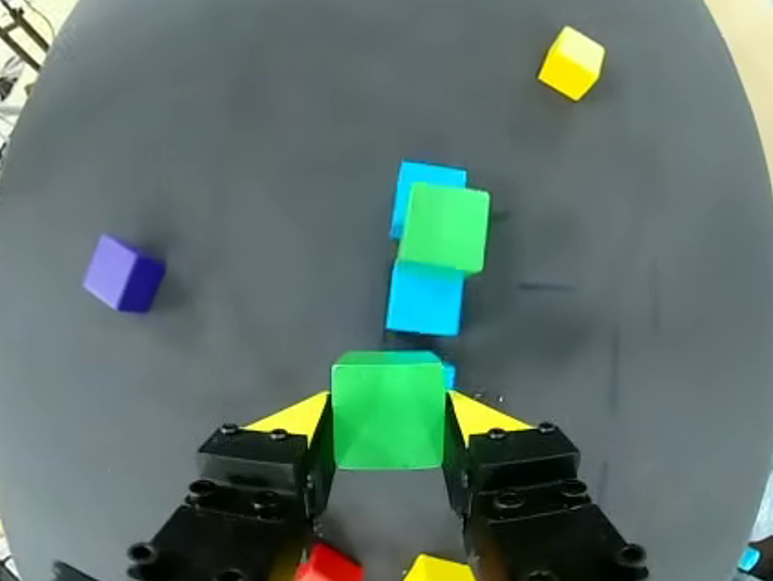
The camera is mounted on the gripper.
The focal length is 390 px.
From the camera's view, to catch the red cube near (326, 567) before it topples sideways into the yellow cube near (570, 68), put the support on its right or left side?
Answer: right
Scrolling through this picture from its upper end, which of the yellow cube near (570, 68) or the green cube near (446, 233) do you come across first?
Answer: the yellow cube
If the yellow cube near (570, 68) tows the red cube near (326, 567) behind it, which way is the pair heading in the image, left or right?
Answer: right
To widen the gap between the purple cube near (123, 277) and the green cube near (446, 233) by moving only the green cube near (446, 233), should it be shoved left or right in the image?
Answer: right
